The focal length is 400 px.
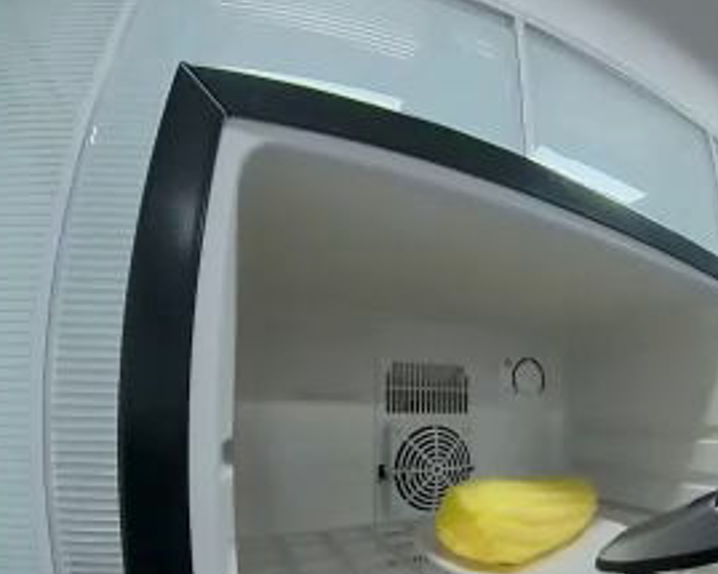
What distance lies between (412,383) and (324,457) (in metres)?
0.101

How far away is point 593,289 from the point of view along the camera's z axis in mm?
250

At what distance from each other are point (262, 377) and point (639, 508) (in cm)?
34.9

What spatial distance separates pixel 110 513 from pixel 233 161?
77.3 cm

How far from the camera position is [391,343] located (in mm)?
348

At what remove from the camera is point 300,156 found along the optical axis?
145 millimetres

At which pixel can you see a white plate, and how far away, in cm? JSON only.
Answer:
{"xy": [588, 559], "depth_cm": 15.6}

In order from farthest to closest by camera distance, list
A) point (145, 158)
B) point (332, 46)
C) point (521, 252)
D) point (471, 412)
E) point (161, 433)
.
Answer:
point (332, 46) > point (145, 158) > point (471, 412) > point (521, 252) > point (161, 433)

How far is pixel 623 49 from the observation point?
1397 millimetres

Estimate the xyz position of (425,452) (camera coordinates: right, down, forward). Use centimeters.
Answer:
(5.7, 14.5, 32.9)

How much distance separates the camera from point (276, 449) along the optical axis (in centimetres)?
29.6

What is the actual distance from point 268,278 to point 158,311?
0.451 ft

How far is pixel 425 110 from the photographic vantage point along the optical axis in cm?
101.3

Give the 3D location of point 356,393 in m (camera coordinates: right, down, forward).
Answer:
(-0.004, 0.087, 0.327)

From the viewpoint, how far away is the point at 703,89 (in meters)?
1.580

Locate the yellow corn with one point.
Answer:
[519,519]

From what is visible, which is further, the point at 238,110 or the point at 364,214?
the point at 364,214

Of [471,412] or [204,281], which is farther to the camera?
[471,412]

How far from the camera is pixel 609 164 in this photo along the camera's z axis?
1.165m
